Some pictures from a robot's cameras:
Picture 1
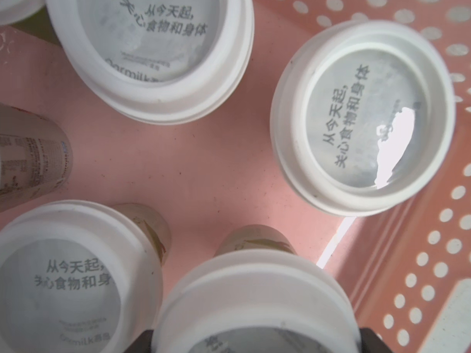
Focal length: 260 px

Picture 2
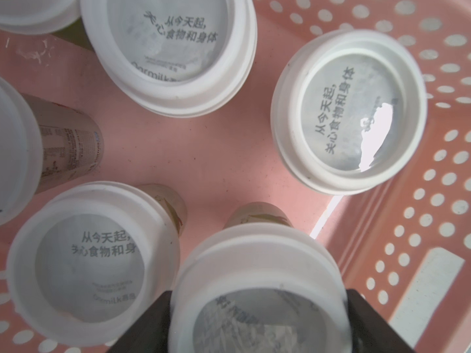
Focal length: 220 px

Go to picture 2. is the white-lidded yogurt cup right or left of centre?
Right.
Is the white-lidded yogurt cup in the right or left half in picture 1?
Right.
